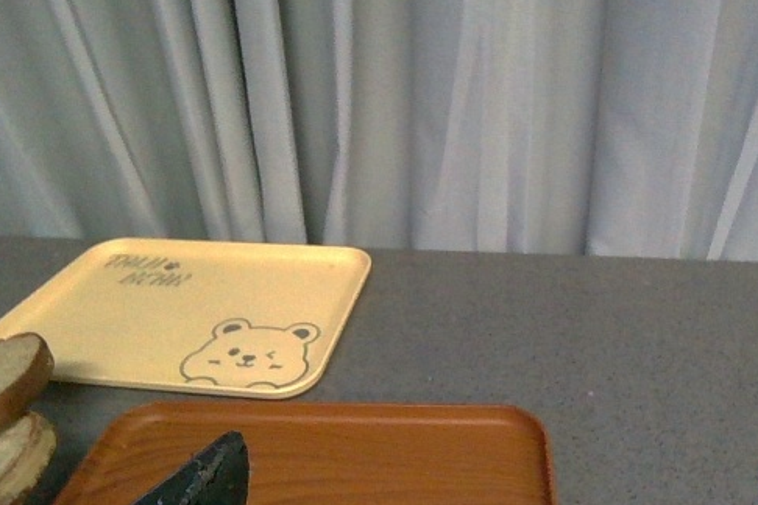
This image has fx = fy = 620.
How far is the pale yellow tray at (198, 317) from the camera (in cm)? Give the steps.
Physical span: about 30.7 cm
Opposite edges: (13, 308), (343, 324)
Apparent span = sqrt((343 - 13)^2 + (324 - 308)^2) = 330 px
Depth = focal length * physical span / apparent span = 620 * 30.7 / 330 = 57.7 cm
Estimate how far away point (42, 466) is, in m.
0.36
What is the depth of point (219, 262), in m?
0.65
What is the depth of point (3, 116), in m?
0.63
